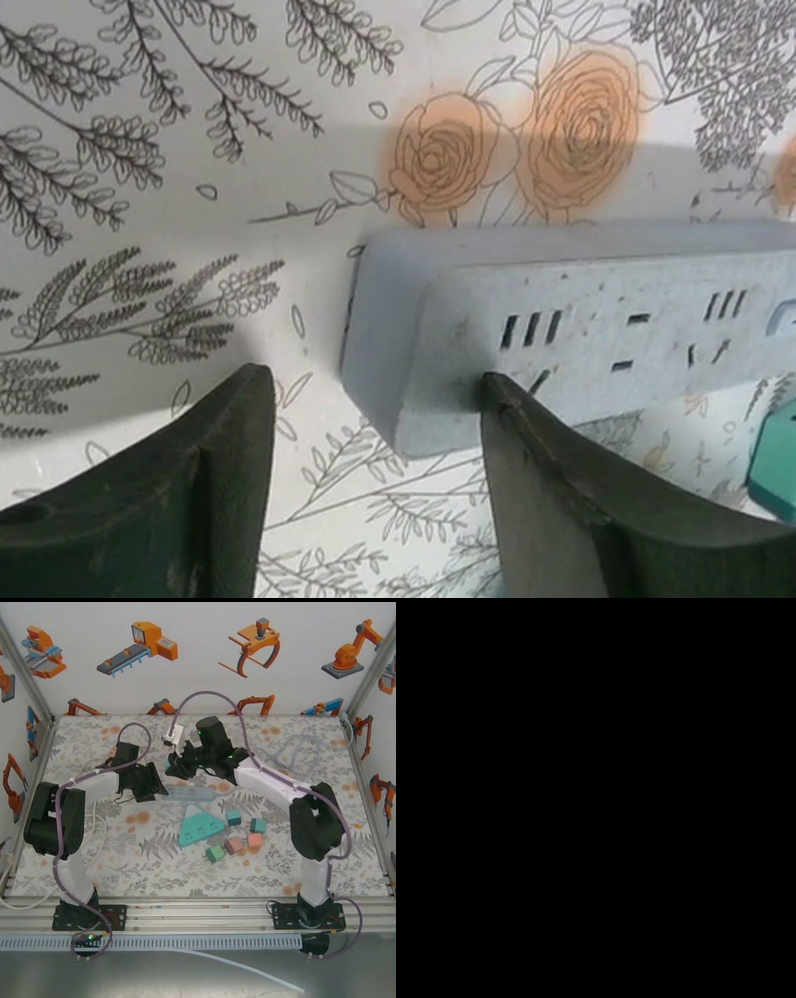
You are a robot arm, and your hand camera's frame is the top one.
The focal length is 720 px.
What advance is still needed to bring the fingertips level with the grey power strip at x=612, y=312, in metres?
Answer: 0.020 m
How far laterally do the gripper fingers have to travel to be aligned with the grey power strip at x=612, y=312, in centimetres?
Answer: 5.4 cm to the right
